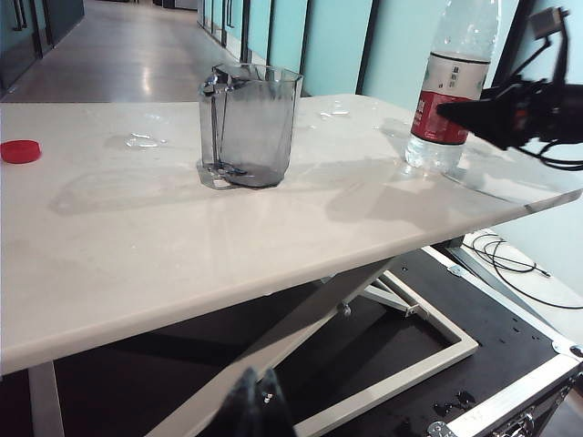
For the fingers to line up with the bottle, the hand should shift seventeen centimetres right.
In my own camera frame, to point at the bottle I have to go up.
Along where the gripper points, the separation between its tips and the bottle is forty centimetres.
